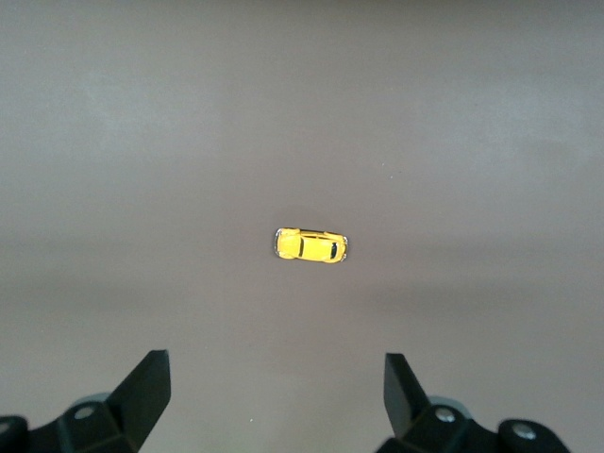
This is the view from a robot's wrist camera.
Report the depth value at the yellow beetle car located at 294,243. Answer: About 55.5 cm.
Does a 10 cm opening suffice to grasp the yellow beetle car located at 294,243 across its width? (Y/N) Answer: Y.
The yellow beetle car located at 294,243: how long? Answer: About 11.2 cm.
